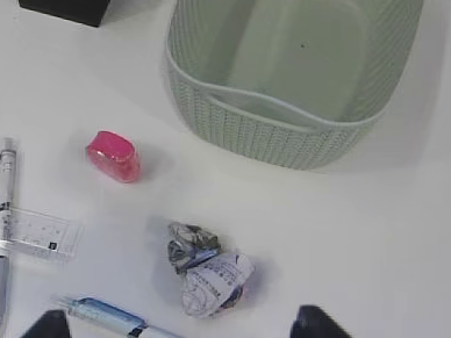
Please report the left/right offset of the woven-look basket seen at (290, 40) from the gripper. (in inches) Best guess: 4.0 in to the right.
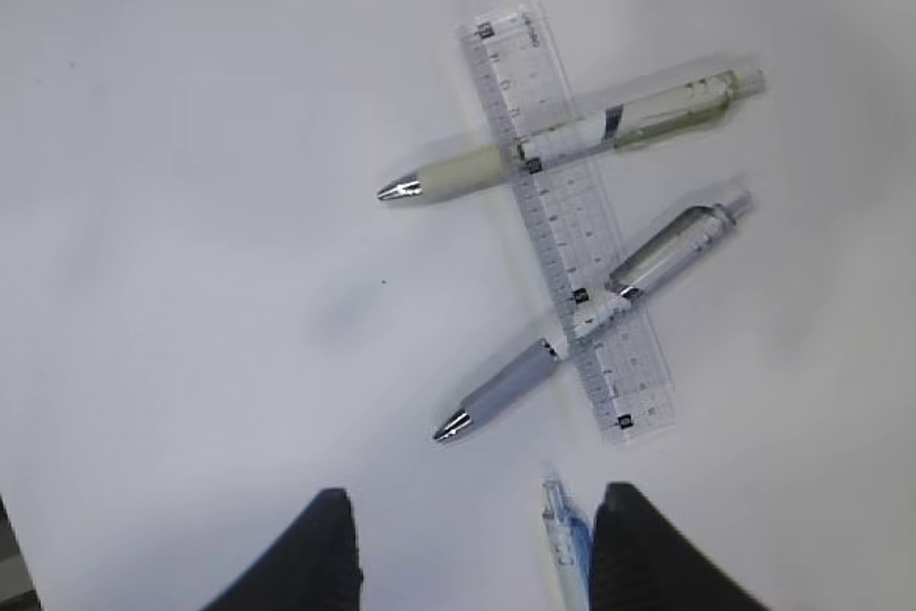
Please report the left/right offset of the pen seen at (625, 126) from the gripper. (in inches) Best guess: 2.4 in to the right.
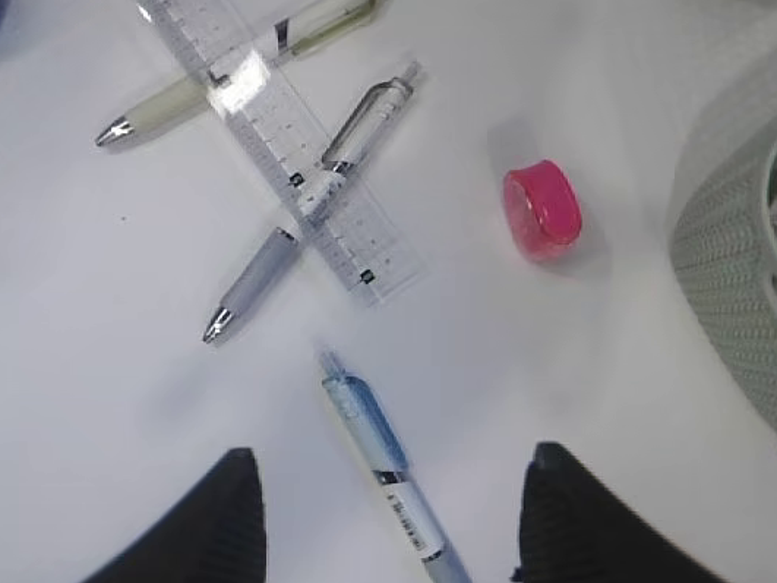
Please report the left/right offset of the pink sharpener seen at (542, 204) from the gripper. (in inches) Best guess: 2.5 in to the right.
